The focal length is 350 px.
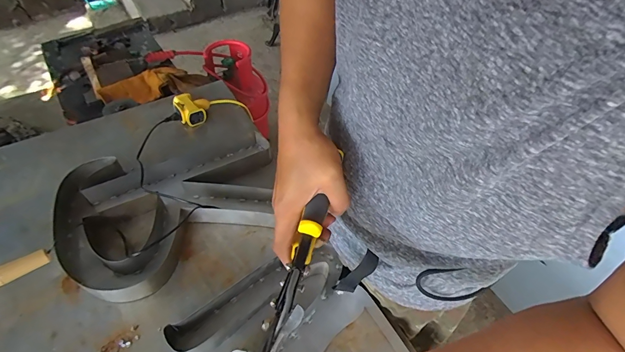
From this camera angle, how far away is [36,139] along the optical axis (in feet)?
2.708

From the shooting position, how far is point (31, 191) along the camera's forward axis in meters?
0.766

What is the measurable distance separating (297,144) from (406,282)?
255mm

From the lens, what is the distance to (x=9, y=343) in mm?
566

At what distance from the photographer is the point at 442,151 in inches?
9.52

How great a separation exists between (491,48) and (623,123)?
6.9cm

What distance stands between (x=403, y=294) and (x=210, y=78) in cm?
119.5

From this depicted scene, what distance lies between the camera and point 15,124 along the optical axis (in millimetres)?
1776

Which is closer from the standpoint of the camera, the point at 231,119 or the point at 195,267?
the point at 195,267

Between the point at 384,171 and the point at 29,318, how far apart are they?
656mm

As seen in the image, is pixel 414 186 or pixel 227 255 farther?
pixel 227 255

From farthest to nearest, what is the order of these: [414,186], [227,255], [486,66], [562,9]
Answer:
1. [227,255]
2. [414,186]
3. [486,66]
4. [562,9]

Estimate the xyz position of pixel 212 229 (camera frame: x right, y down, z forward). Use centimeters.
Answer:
(-20.7, 11.1, 72.0)

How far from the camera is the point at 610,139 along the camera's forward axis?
0.158 m

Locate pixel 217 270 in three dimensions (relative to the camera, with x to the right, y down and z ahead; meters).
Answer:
(-0.176, 0.175, 0.644)

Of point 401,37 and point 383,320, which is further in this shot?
point 383,320

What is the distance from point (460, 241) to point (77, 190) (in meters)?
0.749

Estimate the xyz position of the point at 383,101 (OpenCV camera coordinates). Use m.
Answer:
(0.058, -0.060, 0.281)

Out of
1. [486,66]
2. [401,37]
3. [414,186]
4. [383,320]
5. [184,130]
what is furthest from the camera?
[184,130]

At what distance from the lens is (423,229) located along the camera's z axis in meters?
0.312

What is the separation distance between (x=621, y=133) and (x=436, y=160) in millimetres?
111

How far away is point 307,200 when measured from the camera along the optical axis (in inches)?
13.56

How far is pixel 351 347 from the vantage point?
1.879 feet
